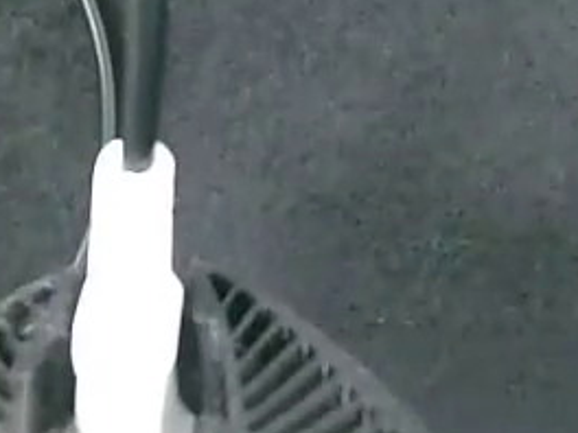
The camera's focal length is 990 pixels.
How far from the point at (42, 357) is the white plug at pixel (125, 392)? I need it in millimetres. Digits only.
13
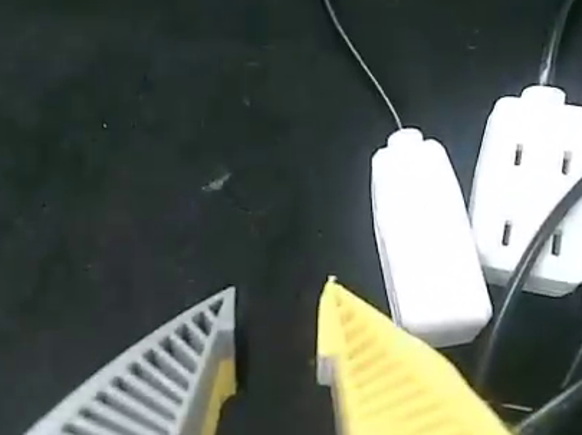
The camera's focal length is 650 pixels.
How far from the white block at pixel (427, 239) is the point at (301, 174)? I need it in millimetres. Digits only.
48
